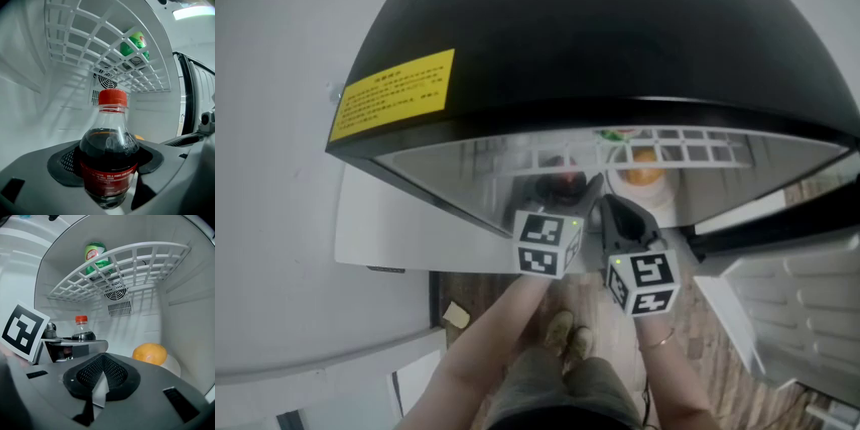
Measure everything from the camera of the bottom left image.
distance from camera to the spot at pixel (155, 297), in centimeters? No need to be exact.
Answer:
19
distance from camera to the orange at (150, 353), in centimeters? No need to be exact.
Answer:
12
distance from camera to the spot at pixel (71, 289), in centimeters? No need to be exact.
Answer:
23
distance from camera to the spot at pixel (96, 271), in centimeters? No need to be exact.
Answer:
10
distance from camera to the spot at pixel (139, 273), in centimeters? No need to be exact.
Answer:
19
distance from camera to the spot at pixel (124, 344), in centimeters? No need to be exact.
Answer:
25
